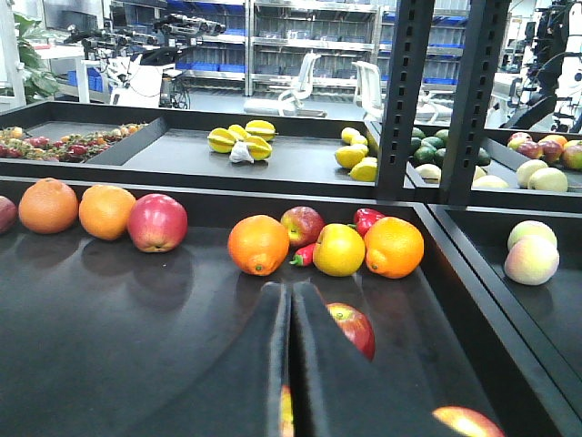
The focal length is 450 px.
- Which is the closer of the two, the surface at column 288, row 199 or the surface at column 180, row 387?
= surface at column 180, row 387
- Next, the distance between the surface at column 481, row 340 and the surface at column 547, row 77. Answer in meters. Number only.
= 2.28
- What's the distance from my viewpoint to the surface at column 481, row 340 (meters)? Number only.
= 0.52
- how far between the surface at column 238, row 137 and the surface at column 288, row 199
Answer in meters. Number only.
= 0.58
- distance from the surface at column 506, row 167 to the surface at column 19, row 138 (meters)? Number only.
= 1.48
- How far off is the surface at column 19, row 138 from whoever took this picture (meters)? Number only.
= 1.37
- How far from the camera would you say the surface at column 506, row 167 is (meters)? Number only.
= 1.39
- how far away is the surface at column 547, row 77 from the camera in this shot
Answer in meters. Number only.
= 2.33
